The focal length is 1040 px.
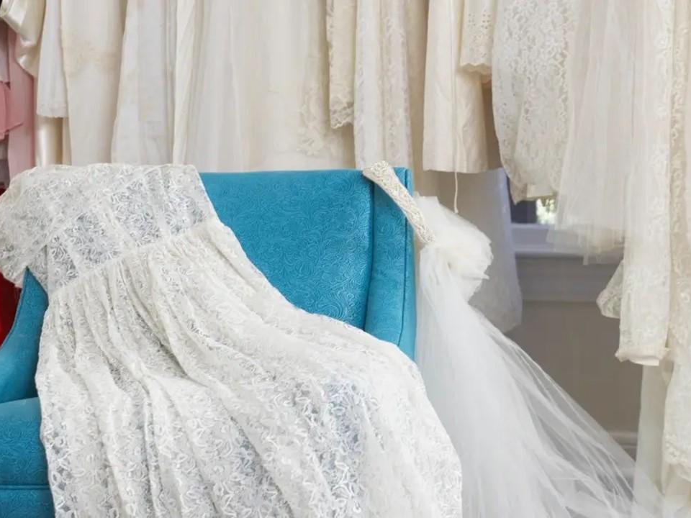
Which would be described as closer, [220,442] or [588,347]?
[220,442]

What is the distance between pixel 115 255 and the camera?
181 cm

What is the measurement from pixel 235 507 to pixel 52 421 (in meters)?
0.29

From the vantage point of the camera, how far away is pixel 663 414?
6.06ft

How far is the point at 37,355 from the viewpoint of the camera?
1779mm

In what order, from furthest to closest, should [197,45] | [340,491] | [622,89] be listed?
1. [197,45]
2. [622,89]
3. [340,491]

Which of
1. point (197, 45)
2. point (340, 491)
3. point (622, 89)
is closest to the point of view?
point (340, 491)

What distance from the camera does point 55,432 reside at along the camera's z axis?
141 centimetres

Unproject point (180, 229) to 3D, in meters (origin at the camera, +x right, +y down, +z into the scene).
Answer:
(-0.29, -0.05, 1.84)

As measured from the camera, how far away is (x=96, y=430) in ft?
4.65

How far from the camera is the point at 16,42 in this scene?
2.48 m

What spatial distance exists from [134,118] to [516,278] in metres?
0.93

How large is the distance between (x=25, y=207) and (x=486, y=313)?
3.21ft

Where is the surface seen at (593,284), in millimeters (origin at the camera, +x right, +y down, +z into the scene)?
(601, 62, 2519)

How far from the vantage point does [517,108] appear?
6.38 ft

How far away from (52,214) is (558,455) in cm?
98

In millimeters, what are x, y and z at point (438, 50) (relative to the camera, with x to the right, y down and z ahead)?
(182, -406, 2030)

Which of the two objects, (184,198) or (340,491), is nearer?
(340,491)

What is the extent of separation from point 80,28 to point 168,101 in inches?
10.6

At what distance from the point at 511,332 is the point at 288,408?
1.32 metres

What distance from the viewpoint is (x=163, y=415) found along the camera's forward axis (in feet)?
4.63

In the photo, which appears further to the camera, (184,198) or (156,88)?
(156,88)

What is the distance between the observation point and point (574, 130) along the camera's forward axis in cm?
182
